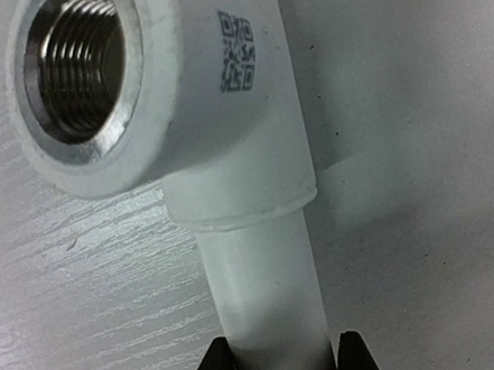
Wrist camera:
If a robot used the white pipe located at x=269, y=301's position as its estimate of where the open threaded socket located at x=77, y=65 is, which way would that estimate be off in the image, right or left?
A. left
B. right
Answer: B. right
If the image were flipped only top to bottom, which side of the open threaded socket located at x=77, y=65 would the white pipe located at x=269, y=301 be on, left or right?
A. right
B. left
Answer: A. right
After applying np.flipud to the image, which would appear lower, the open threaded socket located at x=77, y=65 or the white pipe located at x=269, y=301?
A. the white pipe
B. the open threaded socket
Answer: B. the open threaded socket
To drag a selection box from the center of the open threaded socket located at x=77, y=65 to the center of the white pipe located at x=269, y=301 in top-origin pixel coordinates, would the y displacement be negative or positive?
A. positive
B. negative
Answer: A. positive
